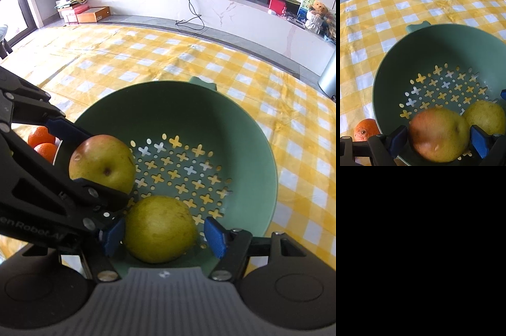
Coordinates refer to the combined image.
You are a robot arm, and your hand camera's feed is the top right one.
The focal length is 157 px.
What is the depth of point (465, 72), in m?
0.262
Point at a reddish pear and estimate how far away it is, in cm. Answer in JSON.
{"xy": [438, 135], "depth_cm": 12.7}
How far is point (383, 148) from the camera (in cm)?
8.3
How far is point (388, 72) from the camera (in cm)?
17.8
